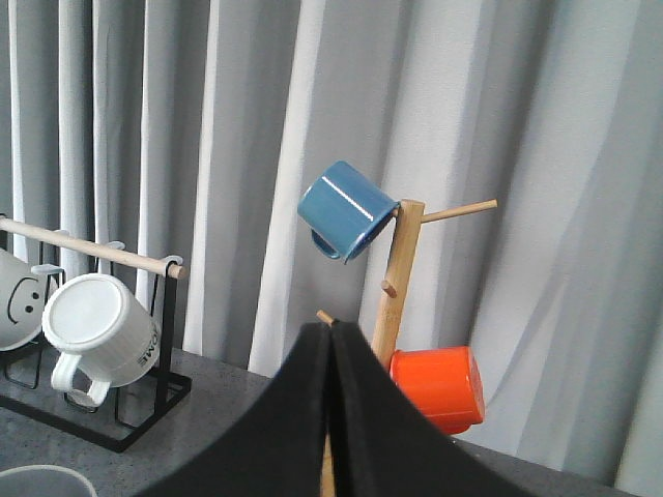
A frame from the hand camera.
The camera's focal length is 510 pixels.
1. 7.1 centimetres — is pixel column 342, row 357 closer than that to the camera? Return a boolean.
False
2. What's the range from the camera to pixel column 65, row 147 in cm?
70.6
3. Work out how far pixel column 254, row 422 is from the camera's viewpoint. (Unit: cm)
7.6
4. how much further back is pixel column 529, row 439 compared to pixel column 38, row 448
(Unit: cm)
9.5
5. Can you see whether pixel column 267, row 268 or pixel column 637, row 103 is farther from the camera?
pixel column 267, row 268
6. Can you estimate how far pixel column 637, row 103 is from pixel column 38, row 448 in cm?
64.5
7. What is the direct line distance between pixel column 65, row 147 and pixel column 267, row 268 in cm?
33.5
